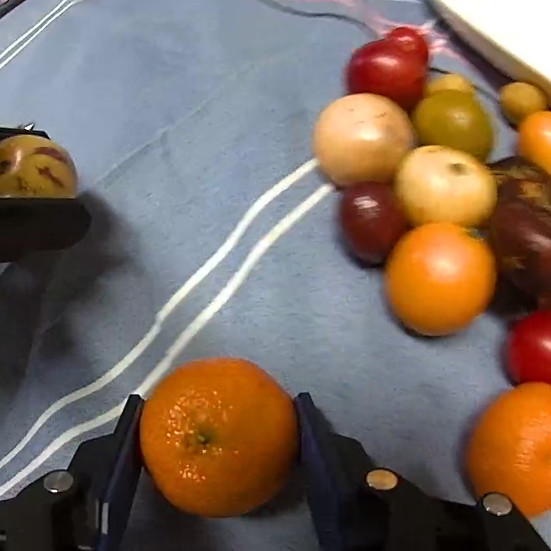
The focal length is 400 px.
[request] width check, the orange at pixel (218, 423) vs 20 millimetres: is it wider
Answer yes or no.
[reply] Yes.
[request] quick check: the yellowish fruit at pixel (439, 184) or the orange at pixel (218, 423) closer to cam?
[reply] orange
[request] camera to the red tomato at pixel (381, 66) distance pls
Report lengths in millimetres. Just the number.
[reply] 150
